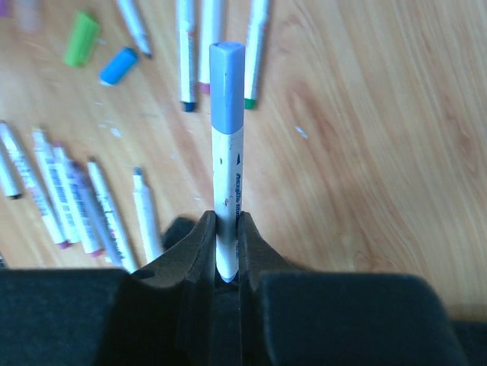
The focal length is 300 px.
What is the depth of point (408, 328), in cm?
3.0
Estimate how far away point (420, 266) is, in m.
0.210
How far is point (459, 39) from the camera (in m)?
0.170
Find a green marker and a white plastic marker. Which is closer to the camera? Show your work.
Green marker: pixel (85, 30), depth ~ 22.0 cm
White plastic marker: pixel (227, 55), depth ~ 9.5 cm
Compare the depths: 9.5 < 22.0
Closer: white plastic marker
